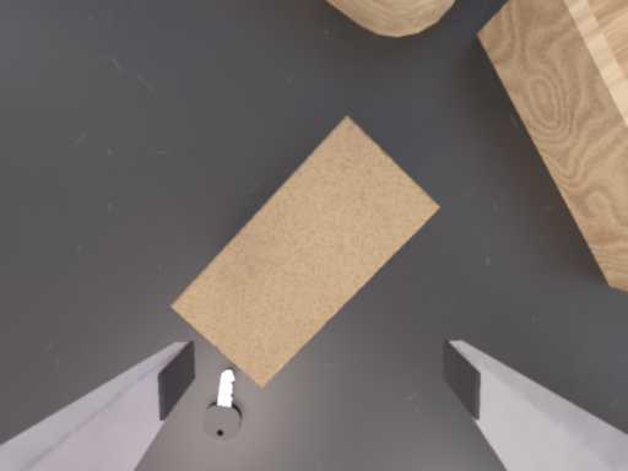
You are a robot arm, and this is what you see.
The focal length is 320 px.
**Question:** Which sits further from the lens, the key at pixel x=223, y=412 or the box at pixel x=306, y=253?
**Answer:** the key

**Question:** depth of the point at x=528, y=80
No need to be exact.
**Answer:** 0.15 m

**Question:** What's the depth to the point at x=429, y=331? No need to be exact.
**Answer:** 0.18 m

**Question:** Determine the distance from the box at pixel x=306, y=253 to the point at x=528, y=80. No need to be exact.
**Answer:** 0.14 m

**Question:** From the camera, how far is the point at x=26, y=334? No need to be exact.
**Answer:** 0.19 m

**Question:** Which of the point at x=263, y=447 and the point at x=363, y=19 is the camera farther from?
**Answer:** the point at x=263, y=447

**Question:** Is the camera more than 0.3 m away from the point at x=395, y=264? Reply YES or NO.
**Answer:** NO

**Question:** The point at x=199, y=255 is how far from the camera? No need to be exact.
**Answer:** 0.18 m

